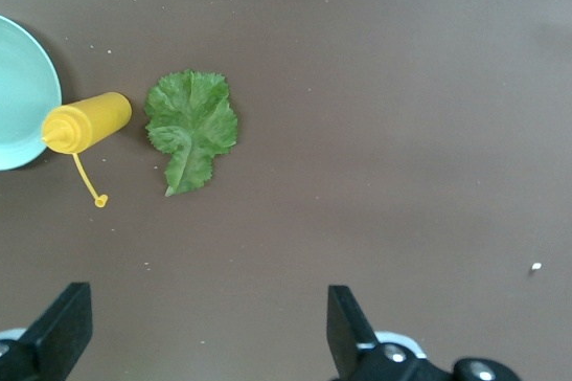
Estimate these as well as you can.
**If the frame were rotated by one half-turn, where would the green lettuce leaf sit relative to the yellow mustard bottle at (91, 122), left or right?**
Left.

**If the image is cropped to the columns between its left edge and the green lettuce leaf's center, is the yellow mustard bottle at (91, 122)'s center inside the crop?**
Yes.

